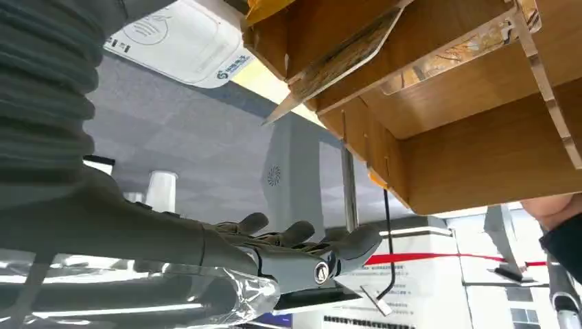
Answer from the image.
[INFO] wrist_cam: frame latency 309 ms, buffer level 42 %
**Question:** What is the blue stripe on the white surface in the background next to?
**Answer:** The long stripe on the white surface in the background is red, not blue.

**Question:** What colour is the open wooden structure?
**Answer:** Brown.

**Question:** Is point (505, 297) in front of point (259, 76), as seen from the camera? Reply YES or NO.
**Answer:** NO

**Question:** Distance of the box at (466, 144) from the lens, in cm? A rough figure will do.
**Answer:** I'd say 20 cm.

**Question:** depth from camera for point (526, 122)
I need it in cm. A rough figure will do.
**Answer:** Estimated at 18 cm.

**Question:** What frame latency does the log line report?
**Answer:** The log line reports a frame latency of 309 ms.

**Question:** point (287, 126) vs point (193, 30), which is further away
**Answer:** Looks like point (287, 126).

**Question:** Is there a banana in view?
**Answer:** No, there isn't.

